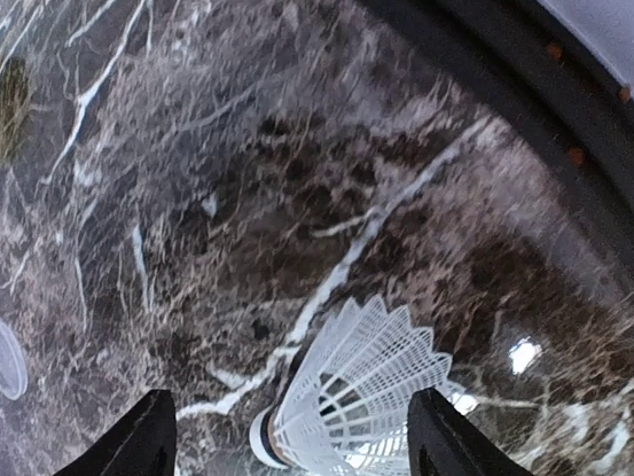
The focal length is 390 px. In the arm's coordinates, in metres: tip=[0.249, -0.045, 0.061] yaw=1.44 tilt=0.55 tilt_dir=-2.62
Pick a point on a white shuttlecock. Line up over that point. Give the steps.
White shuttlecock: at (338, 422)
Going straight down, the gripper lands at: (339, 346)
Gap right in the image ~ 0.001 m
Gap up in the image ~ -0.035 m
Image right, in the arm's axes = (cos(yaw), sin(yaw)) = (cos(1.44), sin(1.44)) = (0.130, 0.991)
Image up, in the arm's axes = (-sin(yaw), cos(yaw)) = (-0.991, 0.130)
Move = gap right * image right + gap up * image up = 0.001 * (0.130, 0.991) + (-0.035) * (-0.991, 0.130) = (0.035, -0.004) m
Goal = tip + move = (0.249, -0.045) + (0.035, -0.004) = (0.284, -0.049) m
Length of the move = sqrt(0.035**2 + (-0.004)**2) = 0.035 m
Lined up to begin with (within 0.02 m)? 0.035 >= 0.02, so no
